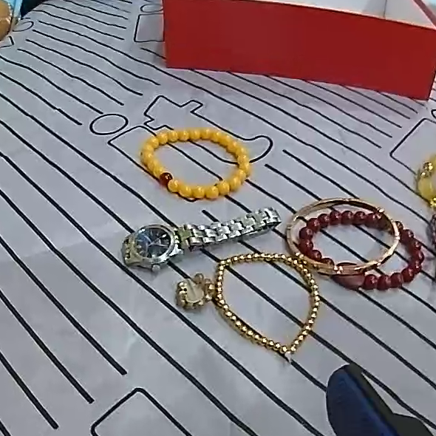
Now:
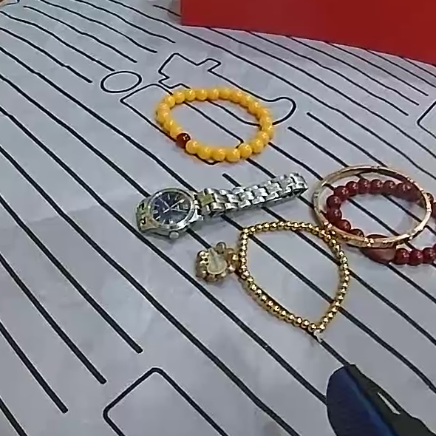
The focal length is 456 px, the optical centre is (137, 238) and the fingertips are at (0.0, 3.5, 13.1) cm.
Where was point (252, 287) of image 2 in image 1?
[228, 314]
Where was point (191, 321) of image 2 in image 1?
[171, 345]
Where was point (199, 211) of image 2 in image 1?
[179, 245]
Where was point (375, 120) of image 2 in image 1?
[349, 154]
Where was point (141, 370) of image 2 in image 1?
[125, 390]
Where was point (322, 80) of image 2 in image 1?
[299, 117]
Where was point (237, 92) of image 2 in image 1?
[217, 131]
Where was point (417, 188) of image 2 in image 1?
[387, 217]
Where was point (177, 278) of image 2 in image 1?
[159, 307]
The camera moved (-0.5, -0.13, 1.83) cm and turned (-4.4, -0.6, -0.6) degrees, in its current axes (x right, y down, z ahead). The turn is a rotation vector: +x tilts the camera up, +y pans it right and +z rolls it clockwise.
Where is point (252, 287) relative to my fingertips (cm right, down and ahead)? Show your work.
Match in image 1: (228, 314)
Lens distortion: small
Without the rotation = (228, 314) rotated by (4.4, 0.6, 0.6) degrees = (231, 279)
Shift in x = 231 - 252 = -21 px
Pixels from centre = 231 - 137 = 94 px
Depth = (focal length * move right - pixels from centre * move ahead) / shift = (456 * (-0.5) - 94 * 1.83) / (-21) = (-228 - 172.02) / (-21) = -400.02 / (-21) = 19.0 cm
Right of the camera = (x - centre x) * depth / focal length = (252 - 137) * 19.0 / 456 = 4.8 cm
Down from the camera = (y - centre y) * depth / focal length = (287 - 238) * 19.0 / 456 = 2.0 cm
From the fingertips = (right, down, depth) - fingertips = (4.8, 2.0, 19.0) - (0.0, 3.5, 13.1) = (4.8, -1.5, 5.9) cm
Between the fingers? no
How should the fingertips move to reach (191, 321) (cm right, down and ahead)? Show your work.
Match in image 1: (171, 345)
Lens distortion: small
Without the rotation = (171, 345) rotated by (4.4, 0.6, 0.6) degrees = (174, 309)
Shift in x = 174 - 191 = -17 px
Pixels from centre = 174 - 137 = 37 px
Depth = (focal length * move right - pixels from centre * move ahead) / shift = (456 * (-0.5) - 37 * 1.83) / (-17) = (-228 - 67.71) / (-17) = -295.71 / (-17) = 17.4 cm
Right of the camera = (x - centre x) * depth / focal length = (191 - 137) * 17.4 / 456 = 2.1 cm
Down from the camera = (y - centre y) * depth / focal length = (321 - 238) * 17.4 / 456 = 3.2 cm
From the fingertips = (right, down, depth) - fingertips = (2.1, 3.2, 17.4) - (0.0, 3.5, 13.1) = (2.1, -0.3, 4.3) cm
Between the fingers? no
